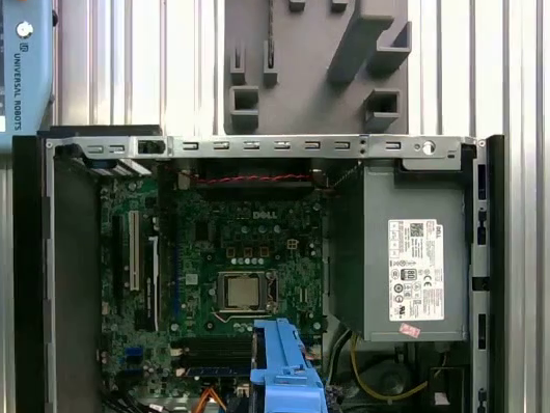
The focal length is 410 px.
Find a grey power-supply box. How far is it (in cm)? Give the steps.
Location: (415, 258)
Edge pixels: (407, 169), (411, 340)
Size in the image = sqrt((411 - 407)^2 + (340 - 169)^2) = 171 px
Actual size: about 12.9 cm
Depth = focal length * actual size / size in the image = 410 * 12.9 / 171 = 30.9 cm
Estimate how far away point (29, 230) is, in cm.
29.5
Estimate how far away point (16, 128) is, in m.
0.42
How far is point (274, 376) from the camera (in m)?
0.15
